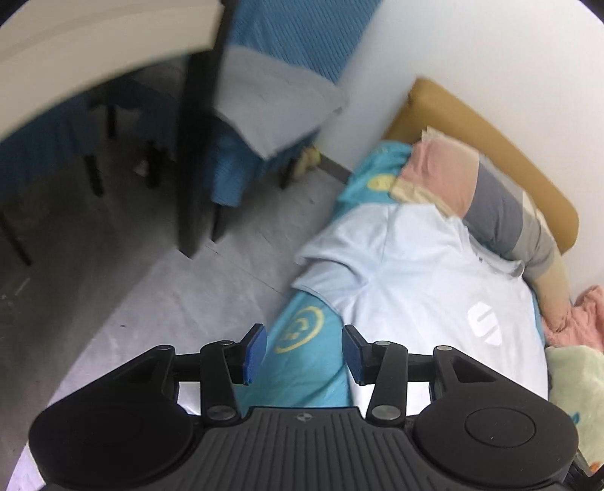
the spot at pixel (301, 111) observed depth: 0.566 metres
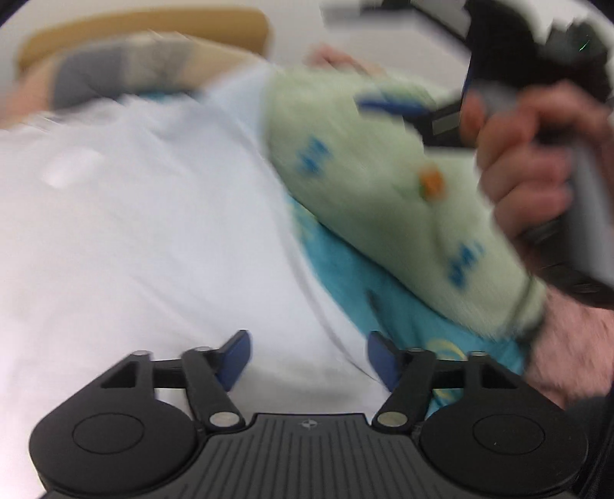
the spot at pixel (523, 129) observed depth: 0.103 metres
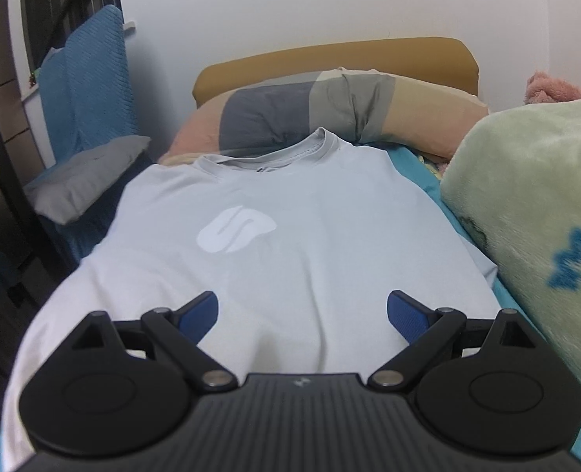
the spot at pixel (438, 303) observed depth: 0.197 metres
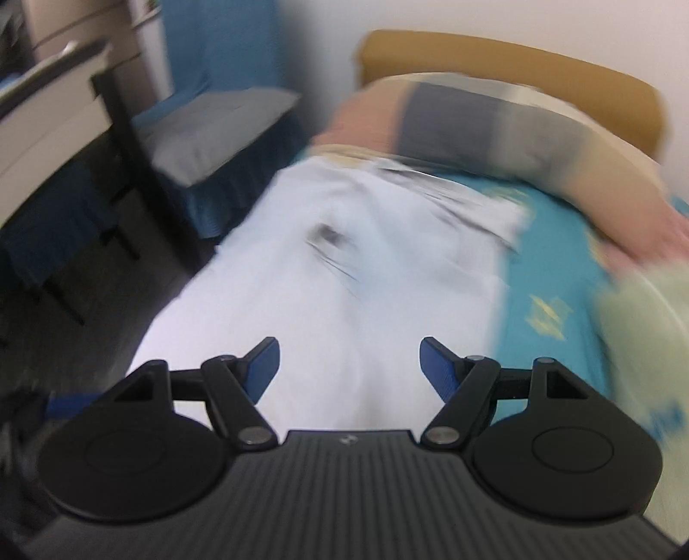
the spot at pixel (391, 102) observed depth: 0.484 metres
